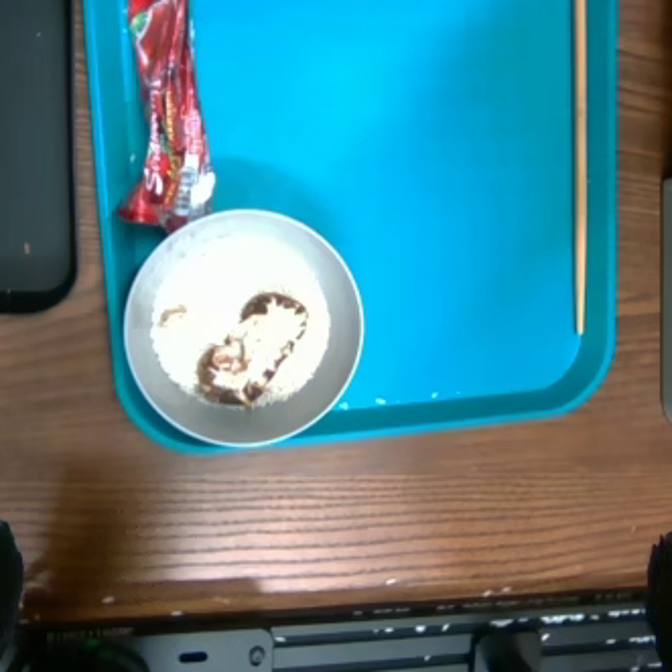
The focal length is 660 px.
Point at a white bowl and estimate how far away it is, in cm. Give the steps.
Location: (216, 423)
Endpoints: (124, 327), (362, 327)
Apparent size = 362 - 124 = 238 px
True size ≈ 12.3 cm
Depth = focal length * true size / apparent size = 660 * 12.3 / 238 = 34.1 cm
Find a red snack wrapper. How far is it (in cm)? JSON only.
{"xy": [169, 197], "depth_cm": 32.8}
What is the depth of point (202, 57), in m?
0.357
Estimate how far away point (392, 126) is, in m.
0.385
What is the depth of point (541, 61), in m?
0.401
